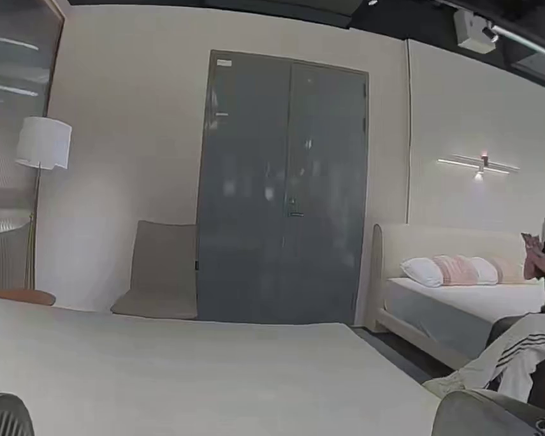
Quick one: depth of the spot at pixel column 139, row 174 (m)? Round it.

2.8 m

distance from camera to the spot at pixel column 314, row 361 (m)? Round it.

1.0 m

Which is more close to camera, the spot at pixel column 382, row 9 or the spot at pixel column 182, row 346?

the spot at pixel column 182, row 346

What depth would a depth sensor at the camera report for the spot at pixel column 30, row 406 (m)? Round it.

0.6 m

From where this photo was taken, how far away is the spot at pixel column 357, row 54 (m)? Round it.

3.2 m

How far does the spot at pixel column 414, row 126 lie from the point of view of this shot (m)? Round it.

3.3 m

